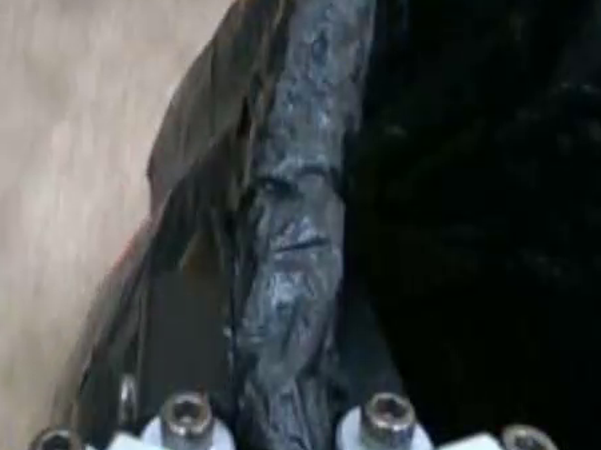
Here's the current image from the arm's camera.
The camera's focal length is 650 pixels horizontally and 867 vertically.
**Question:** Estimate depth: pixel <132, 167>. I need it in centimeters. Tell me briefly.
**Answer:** Pixel <132, 167> appears at a camera distance of 54.3 centimeters.

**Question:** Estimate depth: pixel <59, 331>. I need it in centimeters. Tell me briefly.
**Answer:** Pixel <59, 331> appears at a camera distance of 43.4 centimeters.

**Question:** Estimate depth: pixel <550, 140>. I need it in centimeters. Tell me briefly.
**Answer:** Pixel <550, 140> appears at a camera distance of 22.9 centimeters.

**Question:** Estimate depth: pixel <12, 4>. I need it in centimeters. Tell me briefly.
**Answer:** Pixel <12, 4> appears at a camera distance of 55.2 centimeters.

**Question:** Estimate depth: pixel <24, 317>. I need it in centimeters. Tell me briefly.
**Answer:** Pixel <24, 317> appears at a camera distance of 42.4 centimeters.

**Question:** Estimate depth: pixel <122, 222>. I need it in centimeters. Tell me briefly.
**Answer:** Pixel <122, 222> appears at a camera distance of 50.8 centimeters.

